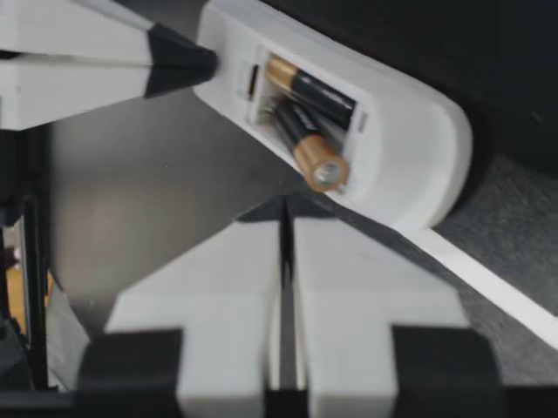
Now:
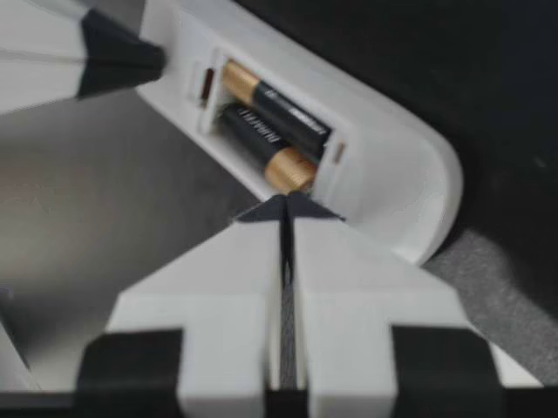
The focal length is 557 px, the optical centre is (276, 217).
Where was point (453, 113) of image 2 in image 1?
[462, 81]
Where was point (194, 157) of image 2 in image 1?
[247, 148]
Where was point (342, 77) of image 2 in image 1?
[365, 59]
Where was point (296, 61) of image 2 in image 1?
[325, 50]
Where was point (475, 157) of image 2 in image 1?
[482, 117]
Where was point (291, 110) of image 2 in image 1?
[323, 91]
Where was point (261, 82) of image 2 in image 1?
[298, 71]
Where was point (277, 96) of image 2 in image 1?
[312, 81]
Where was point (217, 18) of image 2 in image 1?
[259, 21]
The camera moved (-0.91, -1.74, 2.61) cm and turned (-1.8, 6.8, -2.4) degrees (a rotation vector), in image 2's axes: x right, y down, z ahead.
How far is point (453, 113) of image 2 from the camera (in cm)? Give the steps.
Same point in image 1: (462, 81)
Lens distortion: small
Corrected for the turn = (462, 81) rotated by (1.8, -6.8, 2.4) degrees = (398, 73)
Parallax in x = 398 - 453 = -55 px
Pixels from centre = 398 - 276 = 122 px
Depth = (focal length * move right - pixels from centre * move ahead) / parallax = (557 * (-0.91) - 122 * 2.61) / (-55) = (-506.87 - 318.42) / (-55) = -825.29 / (-55) = 15.0 cm
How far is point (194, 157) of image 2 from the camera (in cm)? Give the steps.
Same point in image 1: (247, 148)
Lens distortion: small
Corrected for the turn = (247, 148) rotated by (1.8, -6.8, 2.4) degrees = (183, 127)
Parallax in y = 127 - 157 = -30 px
Pixels from centre = 127 - 217 = -90 px
Depth = (focal length * move down - pixels from centre * move ahead) / parallax = (557 * (-1.74) - (-90) * 2.61) / (-30) = (-969.18 - (-234.9)) / (-30) = -734.28 / (-30) = 24.5 cm
